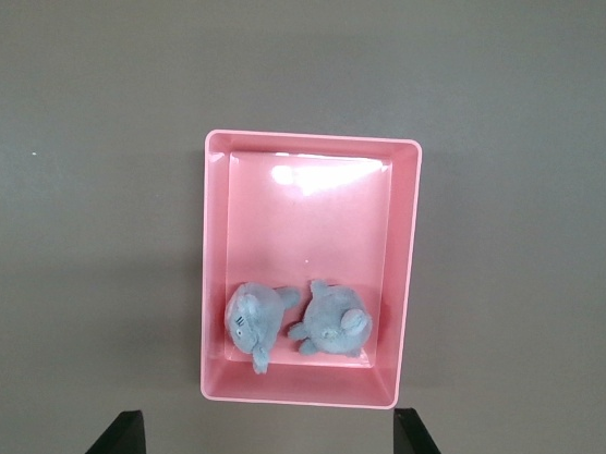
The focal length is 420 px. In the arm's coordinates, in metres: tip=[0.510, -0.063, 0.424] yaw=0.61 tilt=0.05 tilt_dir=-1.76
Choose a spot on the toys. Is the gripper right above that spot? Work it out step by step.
Toys: pixel (254, 315)
Where the gripper would land: (297, 259)
Offset right in the picture ≈ -0.052 m
Offset up in the picture ≈ -0.059 m
Picture right, in the arm's axes = (cos(yaw), sin(yaw)) = (cos(0.61), sin(0.61)) = (0.820, 0.573)
Picture up, in the arm's axes = (-sin(yaw), cos(yaw)) = (-0.573, 0.820)
Move = offset right × picture right + offset up × picture up = -0.052 × (0.820, 0.573) + (-0.059) × (-0.573, 0.820) = (-0.009, -0.078) m
Goal = tip + move = (0.510, -0.063) + (-0.009, -0.078) = (0.501, -0.141) m
Length of the move = √((-0.009)² + (-0.078)²) = 0.079 m
Lined up (within 0.02 m)? 0.079 ≥ 0.02, so no
